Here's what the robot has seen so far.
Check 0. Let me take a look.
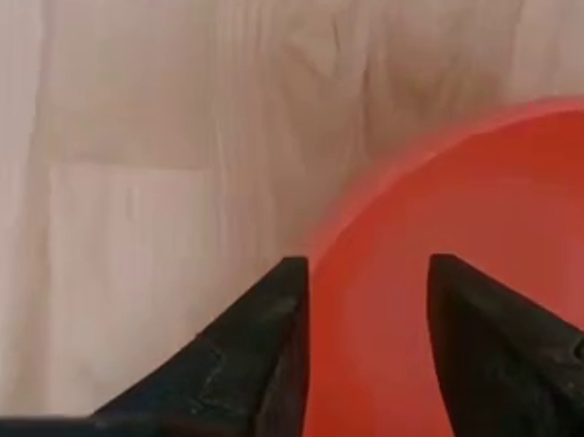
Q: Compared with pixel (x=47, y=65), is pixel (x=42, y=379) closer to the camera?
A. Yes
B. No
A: B. No
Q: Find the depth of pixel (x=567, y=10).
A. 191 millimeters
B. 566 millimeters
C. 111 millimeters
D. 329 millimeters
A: A. 191 millimeters
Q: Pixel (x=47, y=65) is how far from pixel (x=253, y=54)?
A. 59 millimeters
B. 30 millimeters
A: A. 59 millimeters
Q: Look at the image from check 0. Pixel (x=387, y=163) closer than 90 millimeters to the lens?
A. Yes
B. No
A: B. No
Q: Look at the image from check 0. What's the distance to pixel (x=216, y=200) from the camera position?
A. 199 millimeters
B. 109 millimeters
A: A. 199 millimeters
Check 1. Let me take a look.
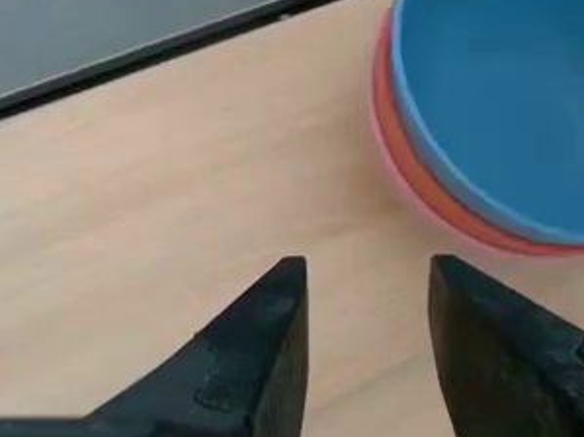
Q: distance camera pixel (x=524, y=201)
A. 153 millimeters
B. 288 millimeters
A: B. 288 millimeters
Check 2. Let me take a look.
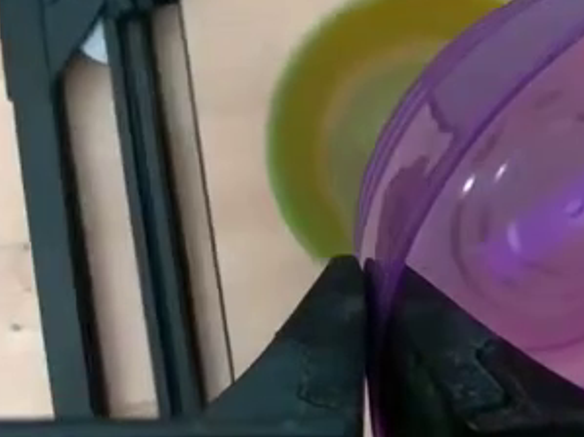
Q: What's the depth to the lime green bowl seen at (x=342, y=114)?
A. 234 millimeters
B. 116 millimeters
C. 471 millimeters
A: A. 234 millimeters
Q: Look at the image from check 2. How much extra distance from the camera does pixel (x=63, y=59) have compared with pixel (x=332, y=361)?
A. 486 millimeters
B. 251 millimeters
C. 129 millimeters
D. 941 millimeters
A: B. 251 millimeters
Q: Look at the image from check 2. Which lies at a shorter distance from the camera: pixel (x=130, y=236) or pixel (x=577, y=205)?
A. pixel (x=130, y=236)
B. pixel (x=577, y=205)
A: B. pixel (x=577, y=205)
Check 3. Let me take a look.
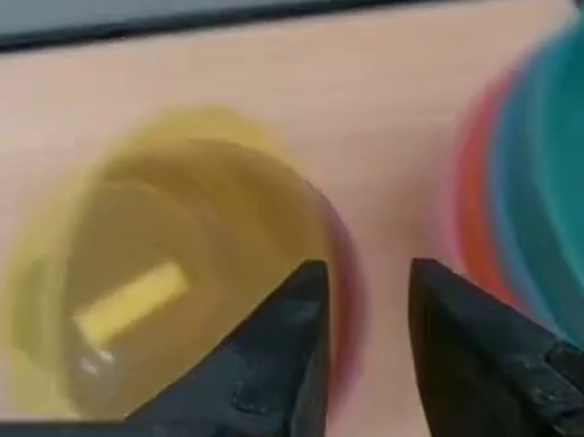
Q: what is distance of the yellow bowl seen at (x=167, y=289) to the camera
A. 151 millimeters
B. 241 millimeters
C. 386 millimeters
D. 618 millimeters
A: B. 241 millimeters
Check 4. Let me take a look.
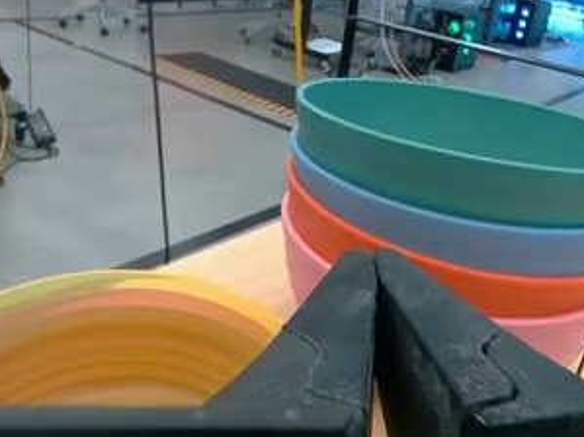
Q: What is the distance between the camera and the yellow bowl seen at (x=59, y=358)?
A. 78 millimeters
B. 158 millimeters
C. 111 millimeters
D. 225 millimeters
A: D. 225 millimeters
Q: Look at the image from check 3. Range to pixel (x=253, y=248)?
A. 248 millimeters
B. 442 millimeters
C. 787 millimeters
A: A. 248 millimeters
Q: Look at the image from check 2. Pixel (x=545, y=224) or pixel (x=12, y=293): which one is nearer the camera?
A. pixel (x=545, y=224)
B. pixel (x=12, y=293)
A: A. pixel (x=545, y=224)
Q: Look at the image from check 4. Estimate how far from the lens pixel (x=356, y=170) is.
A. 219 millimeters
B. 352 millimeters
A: A. 219 millimeters
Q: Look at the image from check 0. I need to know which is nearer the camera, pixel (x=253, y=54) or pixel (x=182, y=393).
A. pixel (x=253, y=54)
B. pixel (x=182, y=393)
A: B. pixel (x=182, y=393)
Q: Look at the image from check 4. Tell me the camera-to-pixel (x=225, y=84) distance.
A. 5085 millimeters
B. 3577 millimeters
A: B. 3577 millimeters
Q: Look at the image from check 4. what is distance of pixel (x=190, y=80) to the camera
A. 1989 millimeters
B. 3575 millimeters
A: B. 3575 millimeters
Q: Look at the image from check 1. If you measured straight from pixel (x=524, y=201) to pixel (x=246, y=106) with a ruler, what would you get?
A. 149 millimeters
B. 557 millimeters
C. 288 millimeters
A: A. 149 millimeters
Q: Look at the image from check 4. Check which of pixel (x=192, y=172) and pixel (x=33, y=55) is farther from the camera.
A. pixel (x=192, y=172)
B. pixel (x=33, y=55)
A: B. pixel (x=33, y=55)
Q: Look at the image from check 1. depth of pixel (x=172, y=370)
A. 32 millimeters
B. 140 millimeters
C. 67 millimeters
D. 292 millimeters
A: C. 67 millimeters
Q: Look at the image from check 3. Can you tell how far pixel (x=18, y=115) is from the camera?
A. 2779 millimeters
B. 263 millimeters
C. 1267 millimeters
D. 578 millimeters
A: B. 263 millimeters
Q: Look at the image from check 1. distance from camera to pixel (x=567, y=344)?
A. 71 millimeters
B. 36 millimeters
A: A. 71 millimeters
